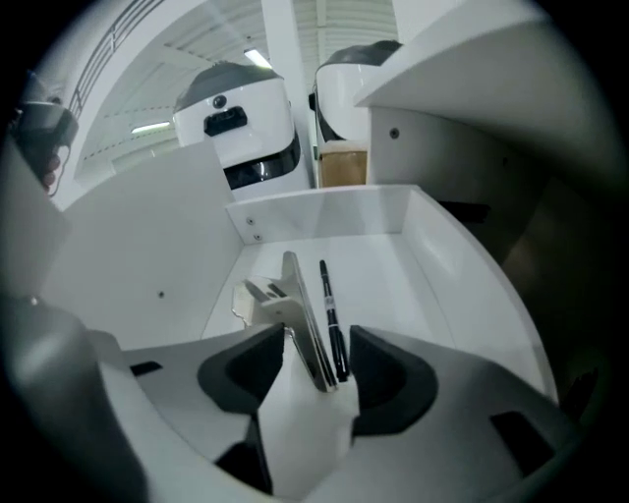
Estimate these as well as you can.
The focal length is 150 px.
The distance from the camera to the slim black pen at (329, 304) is 16.1 centimeters.
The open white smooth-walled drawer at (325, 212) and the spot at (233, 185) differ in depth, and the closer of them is the open white smooth-walled drawer at (325, 212).
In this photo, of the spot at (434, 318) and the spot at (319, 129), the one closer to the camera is the spot at (434, 318).
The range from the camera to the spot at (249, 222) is 23.3 centimeters.
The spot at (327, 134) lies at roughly 51.2 centimeters from the camera.
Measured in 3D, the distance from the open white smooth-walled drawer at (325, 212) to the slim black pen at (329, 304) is 13.0 centimeters.
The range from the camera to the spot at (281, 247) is 24.7 centimeters.
